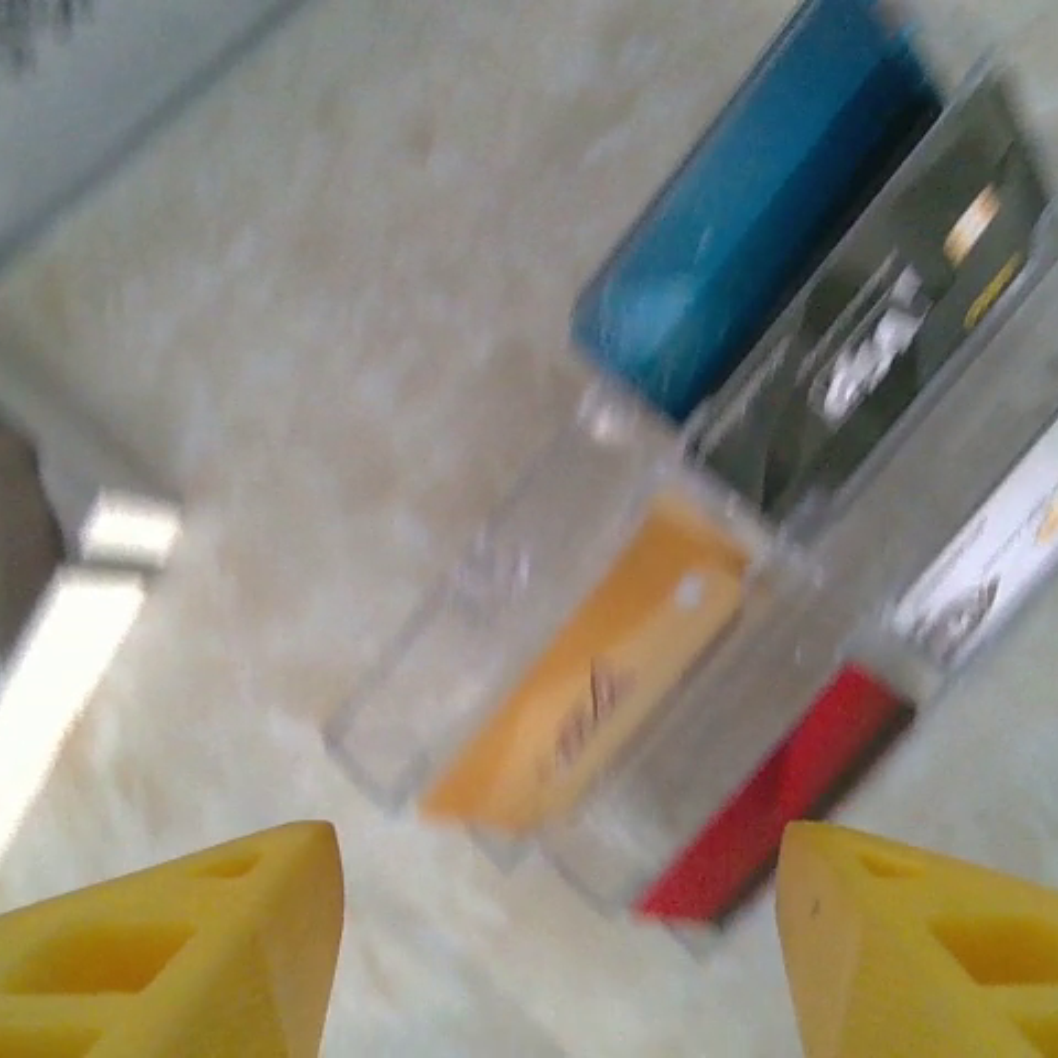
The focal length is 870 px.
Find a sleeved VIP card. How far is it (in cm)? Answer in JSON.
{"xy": [935, 252], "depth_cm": 17.7}
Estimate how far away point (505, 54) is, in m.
0.31
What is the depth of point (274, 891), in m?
0.07
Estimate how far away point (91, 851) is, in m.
0.34
